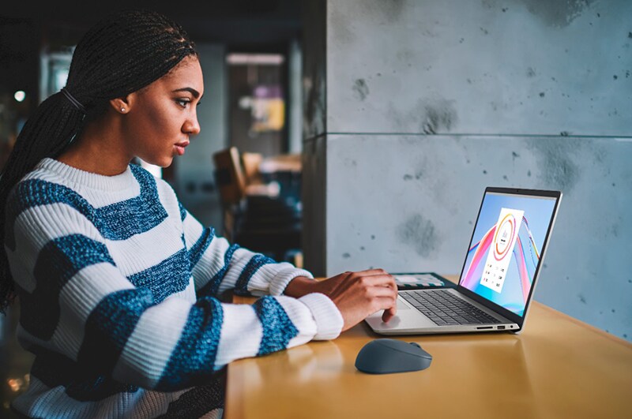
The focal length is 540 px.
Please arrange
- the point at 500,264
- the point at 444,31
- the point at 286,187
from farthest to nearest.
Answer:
the point at 286,187, the point at 444,31, the point at 500,264

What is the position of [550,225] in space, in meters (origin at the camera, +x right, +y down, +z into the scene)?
(0.44, 0.03, 1.01)

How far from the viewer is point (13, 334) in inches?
131

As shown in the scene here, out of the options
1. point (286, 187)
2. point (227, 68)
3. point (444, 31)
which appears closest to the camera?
point (444, 31)

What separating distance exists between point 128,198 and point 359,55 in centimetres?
94

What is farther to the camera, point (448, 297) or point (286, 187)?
point (286, 187)

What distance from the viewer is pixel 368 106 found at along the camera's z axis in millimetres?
1793

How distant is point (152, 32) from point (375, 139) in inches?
35.4

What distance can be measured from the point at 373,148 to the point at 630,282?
1.04 m

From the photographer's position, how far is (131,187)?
1220 millimetres

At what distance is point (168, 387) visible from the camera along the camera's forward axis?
84 cm

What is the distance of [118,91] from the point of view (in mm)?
1074

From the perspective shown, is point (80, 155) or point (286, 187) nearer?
point (80, 155)

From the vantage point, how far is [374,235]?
184 cm

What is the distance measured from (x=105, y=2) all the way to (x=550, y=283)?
14.1ft

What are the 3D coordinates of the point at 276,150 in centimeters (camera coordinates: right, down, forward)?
(-77, -115, 1048)

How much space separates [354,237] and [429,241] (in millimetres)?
265

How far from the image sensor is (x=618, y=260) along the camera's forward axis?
1904 millimetres

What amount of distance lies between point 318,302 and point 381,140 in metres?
0.93

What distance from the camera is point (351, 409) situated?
2.36ft

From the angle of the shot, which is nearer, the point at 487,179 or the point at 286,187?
the point at 487,179

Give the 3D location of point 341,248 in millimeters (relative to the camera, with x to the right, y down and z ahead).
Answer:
(87, 131, 1832)

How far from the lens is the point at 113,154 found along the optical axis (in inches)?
45.5
